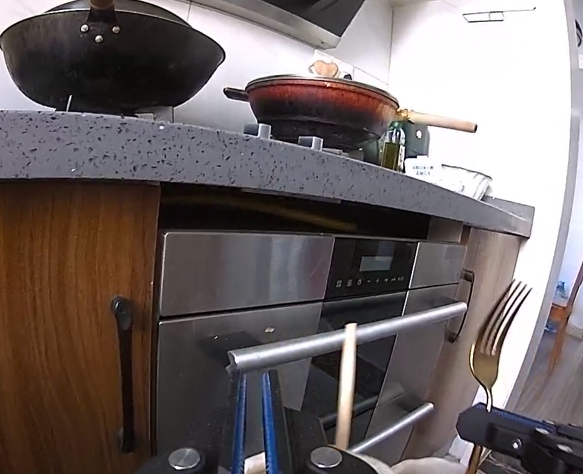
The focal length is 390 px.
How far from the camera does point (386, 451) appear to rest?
0.692m

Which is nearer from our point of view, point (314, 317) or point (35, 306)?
point (35, 306)

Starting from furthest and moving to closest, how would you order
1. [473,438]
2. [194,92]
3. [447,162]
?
[447,162], [194,92], [473,438]

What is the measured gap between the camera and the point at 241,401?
98 millimetres

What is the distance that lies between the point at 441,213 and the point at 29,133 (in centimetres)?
51.8

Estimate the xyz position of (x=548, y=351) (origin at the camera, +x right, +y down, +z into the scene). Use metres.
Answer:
(1.956, 0.758, 2.314)

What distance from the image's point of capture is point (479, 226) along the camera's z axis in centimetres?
68.1

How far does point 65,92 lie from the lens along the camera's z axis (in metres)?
0.426

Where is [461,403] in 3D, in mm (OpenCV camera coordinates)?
(518, 468, 982)

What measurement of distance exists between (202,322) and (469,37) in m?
1.267

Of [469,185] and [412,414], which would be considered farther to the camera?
[469,185]

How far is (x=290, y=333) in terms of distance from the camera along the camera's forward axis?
419 millimetres

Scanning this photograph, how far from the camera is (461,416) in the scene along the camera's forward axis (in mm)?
175

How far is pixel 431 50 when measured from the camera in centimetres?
119.4

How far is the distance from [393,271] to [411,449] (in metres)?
0.549

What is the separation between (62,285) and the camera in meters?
0.247

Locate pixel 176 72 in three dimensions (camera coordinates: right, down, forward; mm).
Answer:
(-156, -240, 500)

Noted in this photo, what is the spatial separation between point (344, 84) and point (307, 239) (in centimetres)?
39.4

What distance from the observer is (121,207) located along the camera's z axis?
0.887 ft

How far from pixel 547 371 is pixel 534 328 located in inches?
58.39

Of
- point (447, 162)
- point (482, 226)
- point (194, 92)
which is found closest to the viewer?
point (194, 92)

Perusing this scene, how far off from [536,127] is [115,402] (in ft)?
3.930

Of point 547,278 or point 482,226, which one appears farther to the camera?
point 547,278
